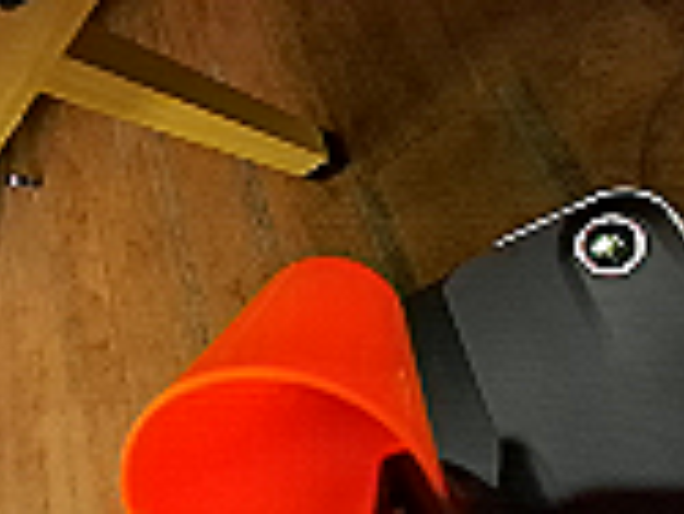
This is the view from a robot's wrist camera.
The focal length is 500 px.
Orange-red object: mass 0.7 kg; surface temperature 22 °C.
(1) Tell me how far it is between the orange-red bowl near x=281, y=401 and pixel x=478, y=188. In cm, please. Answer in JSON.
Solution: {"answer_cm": 72.4}
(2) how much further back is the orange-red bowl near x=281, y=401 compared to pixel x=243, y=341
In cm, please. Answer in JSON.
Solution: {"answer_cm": 2.6}
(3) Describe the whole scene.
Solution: The view looks down at a brown wood-look floor, with a yellowish wooden piece of furniture at the upper left. A bright orange-red, open-mouthed object is at the bottom, next to a dark grey device with a round, white-ringed feature on the right.
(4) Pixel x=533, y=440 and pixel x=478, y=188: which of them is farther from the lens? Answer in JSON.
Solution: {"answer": "pixel x=478, y=188"}
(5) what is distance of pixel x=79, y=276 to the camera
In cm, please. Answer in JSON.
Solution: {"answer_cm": 175.8}
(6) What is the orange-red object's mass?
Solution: 0.7 kg
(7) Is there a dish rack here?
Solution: No, there isn't.
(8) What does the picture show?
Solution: A bright orange-red, cup-like object lies beside a dark grey device on a brown wood-look floor, with a yellowish wooden leg nearby.
